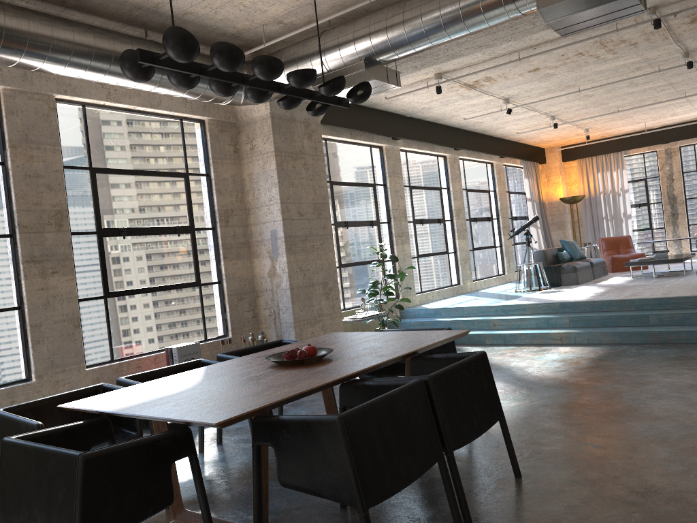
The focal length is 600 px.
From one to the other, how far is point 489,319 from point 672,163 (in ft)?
28.7

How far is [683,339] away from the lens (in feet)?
22.2

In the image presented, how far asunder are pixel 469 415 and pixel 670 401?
7.64 ft

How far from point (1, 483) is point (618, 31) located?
23.2 feet

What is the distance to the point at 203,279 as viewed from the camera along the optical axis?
682cm

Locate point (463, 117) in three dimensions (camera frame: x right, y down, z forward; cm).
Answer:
(207, -258, 1083)

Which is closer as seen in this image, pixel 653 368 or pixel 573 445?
pixel 573 445

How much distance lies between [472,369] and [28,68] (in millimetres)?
4195

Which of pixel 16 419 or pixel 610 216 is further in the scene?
pixel 610 216

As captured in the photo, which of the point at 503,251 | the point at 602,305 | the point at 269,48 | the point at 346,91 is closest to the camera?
the point at 346,91

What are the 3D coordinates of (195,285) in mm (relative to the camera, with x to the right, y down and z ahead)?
(-1705, 268, 6703)

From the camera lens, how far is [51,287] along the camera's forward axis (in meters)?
5.37

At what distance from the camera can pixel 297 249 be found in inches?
282

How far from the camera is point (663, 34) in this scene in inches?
289

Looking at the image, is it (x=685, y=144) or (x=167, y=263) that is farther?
(x=685, y=144)

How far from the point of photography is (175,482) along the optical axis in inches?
135

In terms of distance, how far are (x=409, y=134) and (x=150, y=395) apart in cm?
779

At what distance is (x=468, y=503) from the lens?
10.6ft

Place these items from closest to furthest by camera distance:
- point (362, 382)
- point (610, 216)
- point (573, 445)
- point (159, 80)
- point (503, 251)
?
point (362, 382) < point (573, 445) < point (159, 80) < point (503, 251) < point (610, 216)

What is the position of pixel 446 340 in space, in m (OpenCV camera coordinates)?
(0.67, 0.54, 4.11)

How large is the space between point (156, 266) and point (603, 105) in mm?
8734

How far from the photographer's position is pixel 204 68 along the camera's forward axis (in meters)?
3.43

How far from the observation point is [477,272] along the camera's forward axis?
12482mm
